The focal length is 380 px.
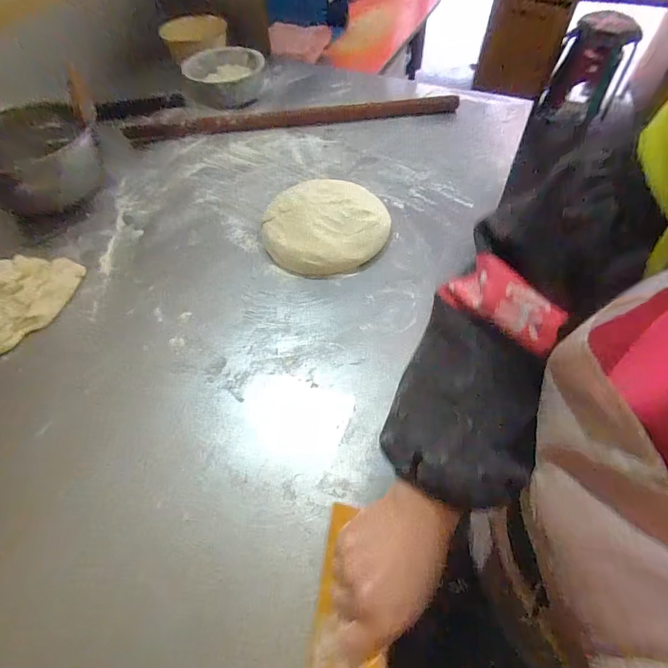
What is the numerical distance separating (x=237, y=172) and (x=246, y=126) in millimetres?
157

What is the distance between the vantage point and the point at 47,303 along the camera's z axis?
56.3 centimetres

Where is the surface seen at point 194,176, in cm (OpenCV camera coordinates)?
(-28.3, -32.0, 76.7)

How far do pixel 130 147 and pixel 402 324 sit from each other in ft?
2.322

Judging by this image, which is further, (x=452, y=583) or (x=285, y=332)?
(x=285, y=332)

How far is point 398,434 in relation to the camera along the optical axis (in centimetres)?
28.7

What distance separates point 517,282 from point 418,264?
365mm

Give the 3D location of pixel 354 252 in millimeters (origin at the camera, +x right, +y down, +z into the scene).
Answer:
(31, -125, 583)

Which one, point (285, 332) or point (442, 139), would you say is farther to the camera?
point (442, 139)

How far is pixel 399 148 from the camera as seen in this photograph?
79.7 cm

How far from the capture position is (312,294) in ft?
1.901

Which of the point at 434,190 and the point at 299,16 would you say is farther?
the point at 299,16

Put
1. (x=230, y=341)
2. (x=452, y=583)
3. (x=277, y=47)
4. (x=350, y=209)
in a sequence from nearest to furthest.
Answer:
(x=452, y=583) → (x=230, y=341) → (x=350, y=209) → (x=277, y=47)

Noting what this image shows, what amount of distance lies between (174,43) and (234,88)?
0.799ft

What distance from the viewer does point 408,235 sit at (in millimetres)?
644

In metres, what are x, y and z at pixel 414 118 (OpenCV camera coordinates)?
(0.184, -0.492, 0.862)

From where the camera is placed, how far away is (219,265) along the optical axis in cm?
62.9

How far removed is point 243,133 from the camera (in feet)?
2.751

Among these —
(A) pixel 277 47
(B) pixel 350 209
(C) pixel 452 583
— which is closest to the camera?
(C) pixel 452 583

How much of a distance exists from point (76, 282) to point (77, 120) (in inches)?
14.72

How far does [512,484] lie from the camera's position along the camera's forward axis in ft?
0.838

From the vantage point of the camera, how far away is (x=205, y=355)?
20.59 inches

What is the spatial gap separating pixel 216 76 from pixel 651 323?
1110 millimetres
